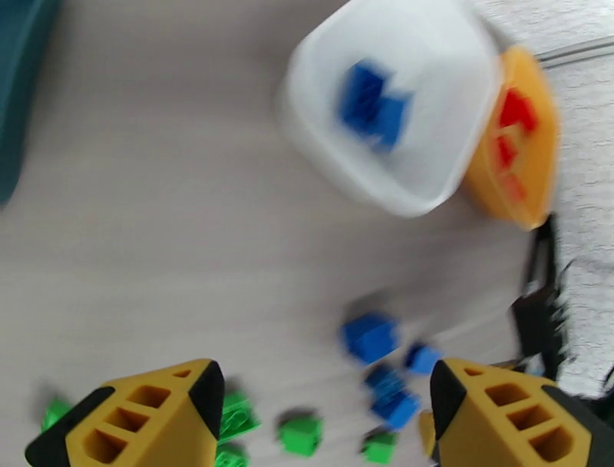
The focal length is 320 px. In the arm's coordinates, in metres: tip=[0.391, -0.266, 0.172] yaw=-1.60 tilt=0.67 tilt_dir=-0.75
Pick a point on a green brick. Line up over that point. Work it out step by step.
Green brick: pixel (378, 449)
Spot straight below the gripper: (221, 291)
Gap right in the image ≈ 0.150 m
Gap up in the image ≈ -0.197 m
Image right, in the arm's axes = (cos(yaw), sin(yaw)) = (cos(-1.60), sin(-1.60)) = (-0.029, -1.000)
Image up, in the arm's axes = (-sin(yaw), cos(yaw)) = (1.000, -0.029)
Move = gap right × image right + gap up × image up = 0.150 × (-0.029, -1.000) + (-0.197) × (1.000, -0.029) = (-0.201, -0.144) m
Target = tip + move = (0.391, -0.266) + (-0.201, -0.144) = (0.190, -0.410) m
Distance to move = √((-0.201)² + (-0.144)²) = 0.247 m
Lined up already (within 0.02 m)? 0.247 ≥ 0.02, so no
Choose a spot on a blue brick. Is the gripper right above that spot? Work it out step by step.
Blue brick: pixel (401, 407)
Spot straight below the gripper: (221, 291)
Gap right in the image ≈ 0.164 m
Gap up in the image ≈ -0.134 m
Image right, in the arm's axes = (cos(yaw), sin(yaw)) = (cos(-1.60), sin(-1.60)) = (-0.029, -1.000)
Image up, in the arm's axes = (-sin(yaw), cos(yaw)) = (1.000, -0.029)
Move = gap right × image right + gap up × image up = 0.164 × (-0.029, -1.000) + (-0.134) × (1.000, -0.029) = (-0.139, -0.160) m
Target = tip + move = (0.391, -0.266) + (-0.139, -0.160) = (0.252, -0.426) m
Distance to move = √((-0.139)² + (-0.160)²) = 0.212 m
Lined up (within 0.02 m)? 0.212 ≥ 0.02, so no
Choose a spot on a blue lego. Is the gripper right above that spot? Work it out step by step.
Blue lego: pixel (369, 336)
Spot straight below the gripper: (221, 291)
Gap right in the image ≈ 0.115 m
Gap up in the image ≈ -0.043 m
Image right, in the arm's axes = (cos(yaw), sin(yaw)) = (cos(-1.60), sin(-1.60)) = (-0.029, -1.000)
Image up, in the arm's axes = (-sin(yaw), cos(yaw)) = (1.000, -0.029)
Move = gap right × image right + gap up × image up = 0.115 × (-0.029, -1.000) + (-0.043) × (1.000, -0.029) = (-0.046, -0.114) m
Target = tip + move = (0.391, -0.266) + (-0.046, -0.114) = (0.345, -0.380) m
Distance to move = √((-0.046)² + (-0.114)²) = 0.123 m
Lined up (within 0.02 m)? 0.123 ≥ 0.02, so no
